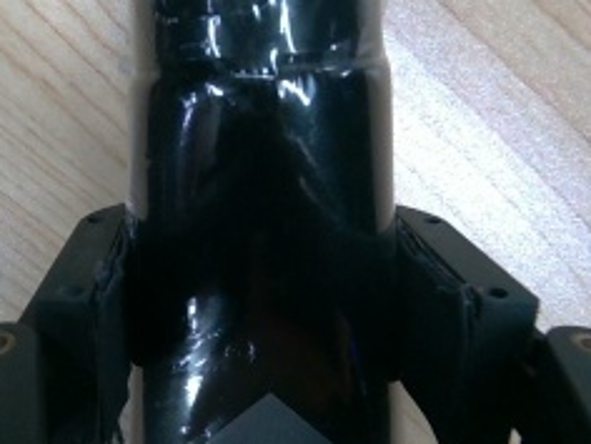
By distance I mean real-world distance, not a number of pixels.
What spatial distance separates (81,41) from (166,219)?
0.05m

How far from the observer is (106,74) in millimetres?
103

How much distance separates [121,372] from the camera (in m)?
0.08

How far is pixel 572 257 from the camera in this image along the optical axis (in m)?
0.12

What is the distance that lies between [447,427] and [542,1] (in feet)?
0.27

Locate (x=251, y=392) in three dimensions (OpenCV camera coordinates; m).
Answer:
(-0.006, 0.023, 0.074)

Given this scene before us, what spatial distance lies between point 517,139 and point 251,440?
78 mm

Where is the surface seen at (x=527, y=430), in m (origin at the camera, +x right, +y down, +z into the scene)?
(0.028, 0.026, 0.073)

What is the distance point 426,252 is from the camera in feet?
0.27

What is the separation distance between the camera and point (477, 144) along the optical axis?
113 millimetres

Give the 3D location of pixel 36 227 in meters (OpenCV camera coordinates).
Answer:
(-0.052, 0.001, 0.104)

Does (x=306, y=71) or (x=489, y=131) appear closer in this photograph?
(x=306, y=71)

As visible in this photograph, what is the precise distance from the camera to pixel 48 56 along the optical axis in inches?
3.97

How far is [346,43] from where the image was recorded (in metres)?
0.07

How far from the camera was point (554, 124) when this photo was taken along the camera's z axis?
0.376ft

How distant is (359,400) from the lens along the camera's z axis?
7.7cm

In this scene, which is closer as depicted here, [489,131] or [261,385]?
[261,385]

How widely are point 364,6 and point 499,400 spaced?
55mm

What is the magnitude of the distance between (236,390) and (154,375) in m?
0.01

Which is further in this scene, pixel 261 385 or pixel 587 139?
pixel 587 139
